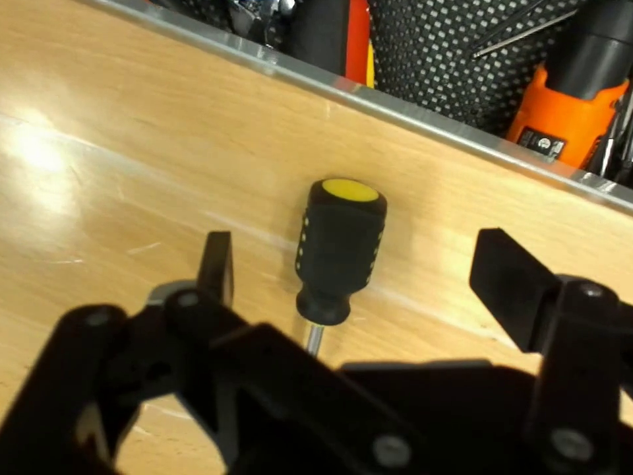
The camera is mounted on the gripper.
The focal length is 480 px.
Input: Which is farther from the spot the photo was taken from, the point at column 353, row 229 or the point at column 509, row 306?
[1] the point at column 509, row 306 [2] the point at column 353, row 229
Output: [2] the point at column 353, row 229
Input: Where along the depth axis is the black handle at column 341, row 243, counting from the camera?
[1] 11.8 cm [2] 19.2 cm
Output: [2] 19.2 cm
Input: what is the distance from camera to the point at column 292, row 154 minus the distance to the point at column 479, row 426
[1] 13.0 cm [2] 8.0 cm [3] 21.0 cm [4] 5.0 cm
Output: [1] 13.0 cm
